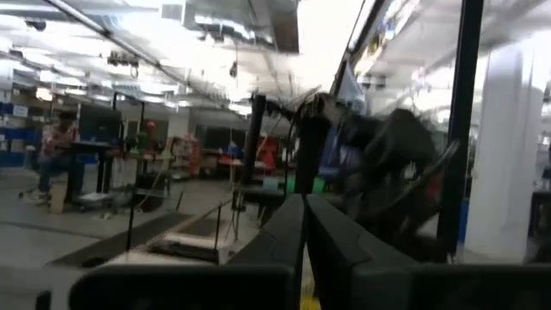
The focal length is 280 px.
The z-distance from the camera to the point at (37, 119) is 478 centimeters.
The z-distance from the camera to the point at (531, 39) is 316 centimeters.
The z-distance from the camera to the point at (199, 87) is 516 centimeters.
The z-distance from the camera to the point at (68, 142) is 399 centimeters.
